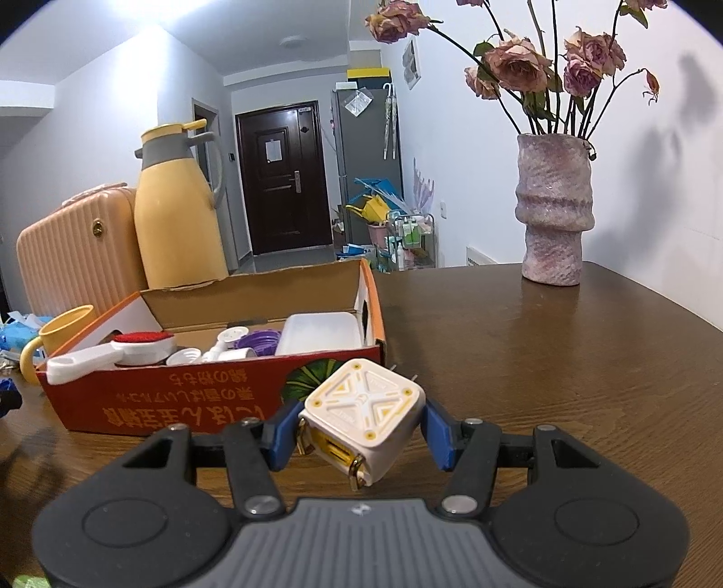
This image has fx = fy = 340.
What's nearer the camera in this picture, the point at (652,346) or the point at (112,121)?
The point at (652,346).

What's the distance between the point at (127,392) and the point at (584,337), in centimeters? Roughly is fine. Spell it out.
Forty-five centimetres.

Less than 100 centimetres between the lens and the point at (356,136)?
No.

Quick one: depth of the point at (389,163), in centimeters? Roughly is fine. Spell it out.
Two hundred seventy-one centimetres.

